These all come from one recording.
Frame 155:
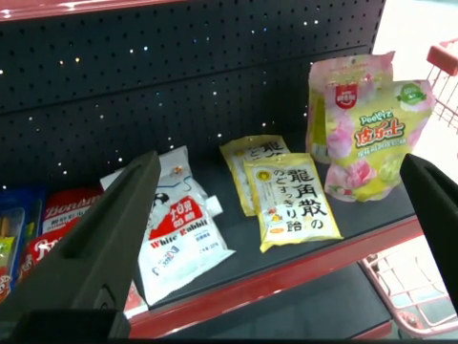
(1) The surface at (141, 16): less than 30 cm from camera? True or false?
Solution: false
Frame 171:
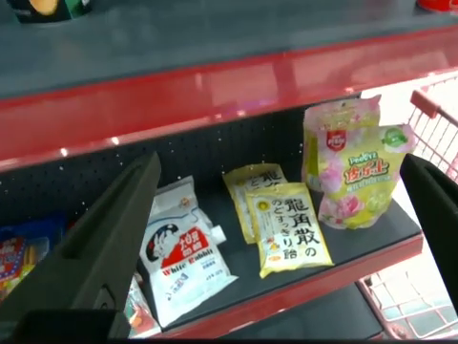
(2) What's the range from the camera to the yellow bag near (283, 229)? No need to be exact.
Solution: The distance between the lens and the yellow bag near (283, 229) is 58 cm.
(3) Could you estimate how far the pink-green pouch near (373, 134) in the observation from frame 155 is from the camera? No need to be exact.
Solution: As far as I can tell, the pink-green pouch near (373, 134) in the observation from frame 155 is 47 cm from the camera.
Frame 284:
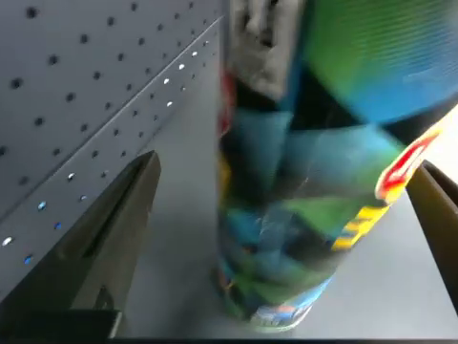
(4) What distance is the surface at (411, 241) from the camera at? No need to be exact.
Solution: Along the camera's viewing axis, the surface at (411, 241) is 23 cm out.
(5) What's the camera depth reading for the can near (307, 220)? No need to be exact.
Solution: The can near (307, 220) lies at roughly 10 cm from the camera.
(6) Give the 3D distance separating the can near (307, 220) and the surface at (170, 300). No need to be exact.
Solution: Measured in 3D, the distance from the can near (307, 220) to the surface at (170, 300) is 15 cm.
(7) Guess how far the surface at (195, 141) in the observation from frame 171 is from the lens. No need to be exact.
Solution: The camera depth at the surface at (195, 141) in the observation from frame 171 is 64 cm.
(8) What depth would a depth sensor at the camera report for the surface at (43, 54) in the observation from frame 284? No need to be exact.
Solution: Looking through the camera, the surface at (43, 54) in the observation from frame 284 is about 19 cm away.
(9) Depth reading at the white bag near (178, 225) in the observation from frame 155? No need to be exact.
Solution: The camera is separated from the white bag near (178, 225) in the observation from frame 155 by 48 cm.
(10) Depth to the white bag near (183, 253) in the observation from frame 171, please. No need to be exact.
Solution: The distance from the camera to the white bag near (183, 253) in the observation from frame 171 is 54 cm.
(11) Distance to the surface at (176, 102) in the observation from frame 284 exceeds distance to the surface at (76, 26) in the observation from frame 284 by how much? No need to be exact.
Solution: Measured from the camera, the surface at (176, 102) in the observation from frame 284 sits behind the surface at (76, 26) in the observation from frame 284 by 13 cm.
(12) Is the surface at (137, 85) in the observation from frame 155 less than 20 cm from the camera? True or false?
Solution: false
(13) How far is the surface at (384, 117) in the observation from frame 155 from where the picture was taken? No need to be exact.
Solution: From the lens, the surface at (384, 117) in the observation from frame 155 is about 46 cm away.
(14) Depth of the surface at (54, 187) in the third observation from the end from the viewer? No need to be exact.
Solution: The camera sees the surface at (54, 187) in the third observation from the end at a depth of 61 cm.
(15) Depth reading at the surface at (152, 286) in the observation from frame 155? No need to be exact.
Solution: The estimated depth of the surface at (152, 286) in the observation from frame 155 from the camera is 45 cm.
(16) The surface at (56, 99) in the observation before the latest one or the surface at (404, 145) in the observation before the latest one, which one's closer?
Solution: Of the surface at (404, 145) in the observation before the latest one and the surface at (56, 99) in the observation before the latest one, the one in front from the camera's view is the surface at (56, 99) in the observation before the latest one.
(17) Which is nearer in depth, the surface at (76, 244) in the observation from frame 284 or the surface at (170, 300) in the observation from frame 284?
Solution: Between the surface at (76, 244) in the observation from frame 284 and the surface at (170, 300) in the observation from frame 284, the lens is nearest to the surface at (76, 244) in the observation from frame 284.
